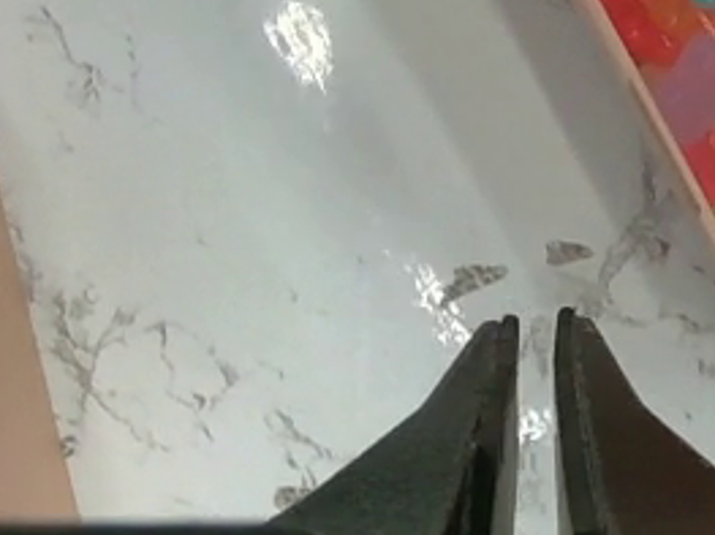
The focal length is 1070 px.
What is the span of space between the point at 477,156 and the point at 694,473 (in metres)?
0.124

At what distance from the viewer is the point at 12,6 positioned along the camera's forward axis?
0.657 ft

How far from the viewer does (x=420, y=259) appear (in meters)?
0.215

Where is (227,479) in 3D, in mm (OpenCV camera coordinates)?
(-27, 45, 238)

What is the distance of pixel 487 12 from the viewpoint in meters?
0.195

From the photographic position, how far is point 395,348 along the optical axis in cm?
22.3

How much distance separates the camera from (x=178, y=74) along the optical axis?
0.203 metres

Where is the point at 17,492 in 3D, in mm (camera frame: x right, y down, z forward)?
(-62, 42, 214)

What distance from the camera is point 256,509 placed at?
0.240 meters

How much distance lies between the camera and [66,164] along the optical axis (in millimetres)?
211

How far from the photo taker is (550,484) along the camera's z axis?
235mm

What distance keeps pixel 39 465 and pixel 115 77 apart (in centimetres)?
7.9

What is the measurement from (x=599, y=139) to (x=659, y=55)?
1.24 inches

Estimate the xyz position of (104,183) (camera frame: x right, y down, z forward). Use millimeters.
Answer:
(-47, -16, 212)

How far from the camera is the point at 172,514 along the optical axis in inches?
9.51

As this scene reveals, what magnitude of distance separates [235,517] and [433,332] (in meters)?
0.061

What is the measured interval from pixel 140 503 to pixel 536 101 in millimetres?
121
